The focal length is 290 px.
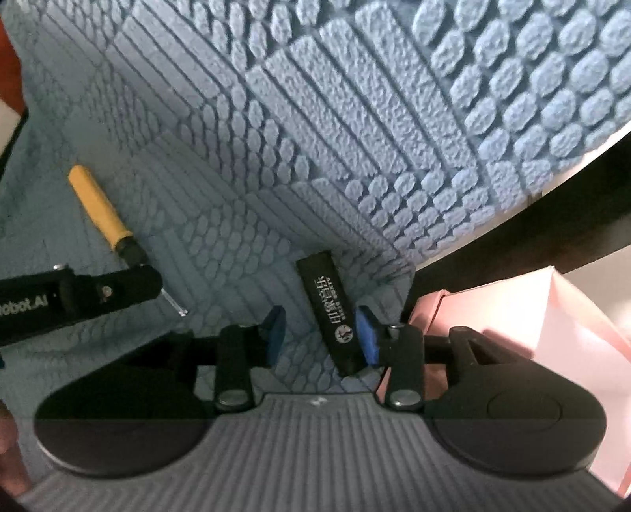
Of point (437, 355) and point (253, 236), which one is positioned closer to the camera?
point (437, 355)

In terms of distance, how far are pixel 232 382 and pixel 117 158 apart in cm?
23.7

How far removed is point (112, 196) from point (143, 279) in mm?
91

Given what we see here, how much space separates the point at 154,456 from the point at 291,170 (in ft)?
0.497

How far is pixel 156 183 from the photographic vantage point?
0.202 m

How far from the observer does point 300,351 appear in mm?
196

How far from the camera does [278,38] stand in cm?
9.7

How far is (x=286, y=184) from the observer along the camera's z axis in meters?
0.174

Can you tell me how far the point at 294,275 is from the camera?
8.16 inches

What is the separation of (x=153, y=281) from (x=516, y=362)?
20.1cm

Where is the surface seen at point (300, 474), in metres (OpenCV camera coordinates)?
(-0.003, 0.036, 0.036)

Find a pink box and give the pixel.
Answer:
[552,315]

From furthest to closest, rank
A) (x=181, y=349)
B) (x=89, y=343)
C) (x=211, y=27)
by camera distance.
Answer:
(x=89, y=343), (x=211, y=27), (x=181, y=349)

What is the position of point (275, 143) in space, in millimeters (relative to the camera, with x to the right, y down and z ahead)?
(-25, -58, 149)

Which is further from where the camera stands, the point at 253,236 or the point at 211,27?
the point at 253,236

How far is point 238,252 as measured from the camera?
0.672 feet

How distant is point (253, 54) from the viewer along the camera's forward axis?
0.353 feet

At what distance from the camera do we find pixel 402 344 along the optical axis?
8.7cm
